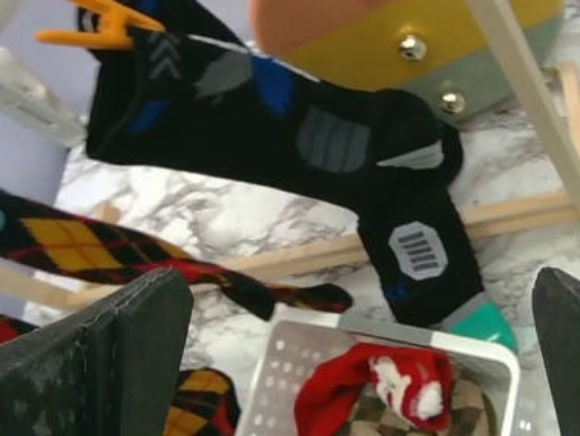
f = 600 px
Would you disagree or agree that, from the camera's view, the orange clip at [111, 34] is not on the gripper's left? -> disagree
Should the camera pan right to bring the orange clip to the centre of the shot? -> no
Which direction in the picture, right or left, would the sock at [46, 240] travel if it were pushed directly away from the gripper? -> left
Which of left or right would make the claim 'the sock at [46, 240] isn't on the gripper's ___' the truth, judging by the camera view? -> right
